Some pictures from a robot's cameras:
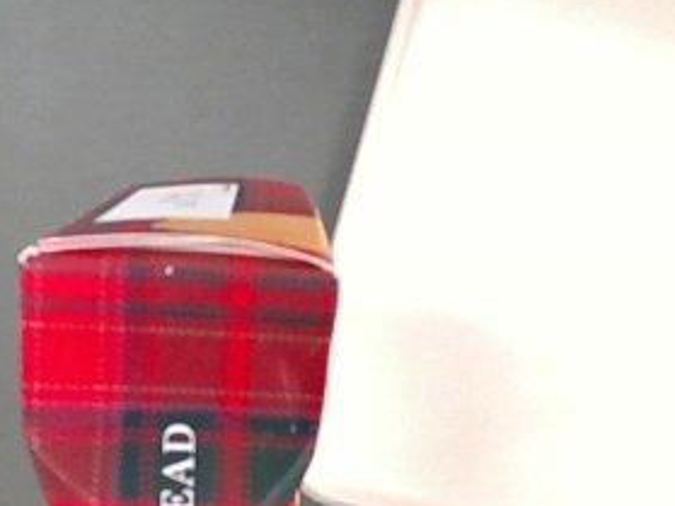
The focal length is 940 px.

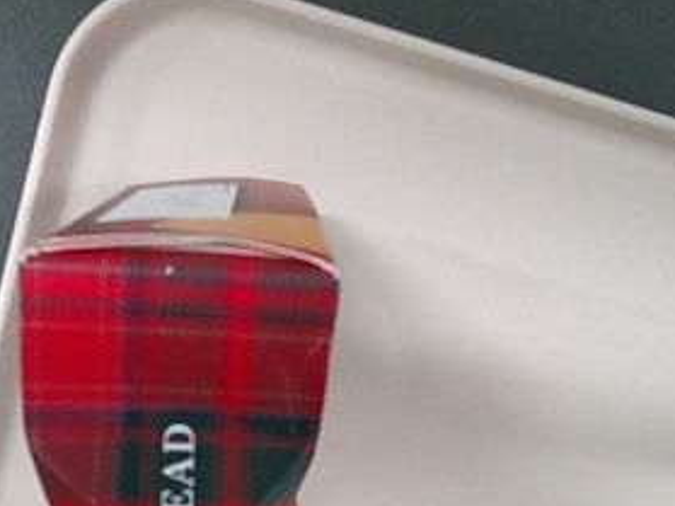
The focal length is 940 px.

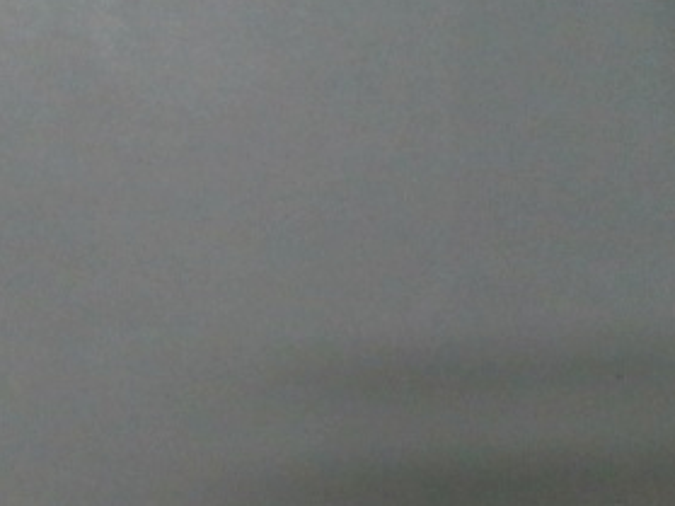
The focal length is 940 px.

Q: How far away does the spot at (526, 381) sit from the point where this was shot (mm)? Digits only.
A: 629
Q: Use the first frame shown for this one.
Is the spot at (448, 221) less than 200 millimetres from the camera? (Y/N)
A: N.
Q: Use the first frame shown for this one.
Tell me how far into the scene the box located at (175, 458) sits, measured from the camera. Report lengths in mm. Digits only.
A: 121
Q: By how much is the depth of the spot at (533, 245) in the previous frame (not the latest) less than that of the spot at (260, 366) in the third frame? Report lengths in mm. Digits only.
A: 359
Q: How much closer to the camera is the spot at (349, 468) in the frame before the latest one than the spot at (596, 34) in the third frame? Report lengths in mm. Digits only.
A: 354
